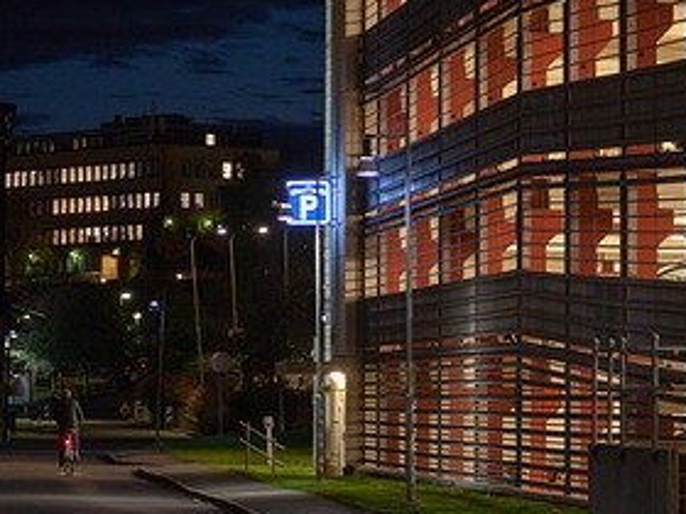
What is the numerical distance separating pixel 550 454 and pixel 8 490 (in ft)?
46.7

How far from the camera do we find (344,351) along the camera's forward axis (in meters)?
59.7

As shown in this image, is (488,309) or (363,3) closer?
(488,309)

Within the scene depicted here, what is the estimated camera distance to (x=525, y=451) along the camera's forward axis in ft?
143

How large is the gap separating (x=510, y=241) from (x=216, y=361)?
34.7m

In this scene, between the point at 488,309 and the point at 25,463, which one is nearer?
the point at 488,309

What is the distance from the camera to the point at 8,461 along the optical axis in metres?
75.1

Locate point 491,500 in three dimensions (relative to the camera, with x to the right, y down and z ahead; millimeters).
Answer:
(2208, 3630, 42909)

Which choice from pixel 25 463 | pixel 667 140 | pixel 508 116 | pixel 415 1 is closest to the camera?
pixel 667 140

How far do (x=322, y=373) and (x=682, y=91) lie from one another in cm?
1871

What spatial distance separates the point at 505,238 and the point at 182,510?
22.1 feet

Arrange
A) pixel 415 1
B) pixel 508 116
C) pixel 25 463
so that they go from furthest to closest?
1. pixel 25 463
2. pixel 415 1
3. pixel 508 116

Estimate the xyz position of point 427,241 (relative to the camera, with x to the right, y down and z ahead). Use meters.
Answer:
(1.58, -0.30, 53.67)

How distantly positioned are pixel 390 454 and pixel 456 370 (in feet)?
27.0

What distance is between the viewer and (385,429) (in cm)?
5729

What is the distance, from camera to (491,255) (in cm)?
4743

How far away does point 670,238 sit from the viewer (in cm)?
3802

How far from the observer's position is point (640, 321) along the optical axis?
125ft

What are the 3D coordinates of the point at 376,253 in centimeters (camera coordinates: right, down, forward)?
(67, -7, 5837)

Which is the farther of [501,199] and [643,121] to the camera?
[501,199]

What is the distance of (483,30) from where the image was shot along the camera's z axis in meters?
47.1

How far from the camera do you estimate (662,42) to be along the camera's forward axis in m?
38.3

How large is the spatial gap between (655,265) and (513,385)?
726 centimetres
